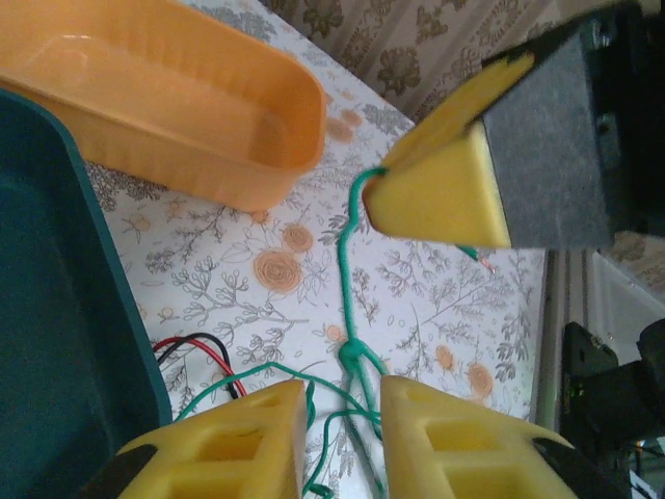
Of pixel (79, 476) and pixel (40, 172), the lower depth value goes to pixel (79, 476).
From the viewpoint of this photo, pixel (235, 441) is 7.2 centimetres away.
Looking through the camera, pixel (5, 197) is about 24.8 centimetres away.
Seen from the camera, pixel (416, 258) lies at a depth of 40.3 centimetres.
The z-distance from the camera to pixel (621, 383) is 35.0 centimetres.
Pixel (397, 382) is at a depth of 8.6 centimetres.
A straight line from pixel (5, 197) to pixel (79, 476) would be 17.3 centimetres long.
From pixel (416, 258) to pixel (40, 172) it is 31.0 centimetres.
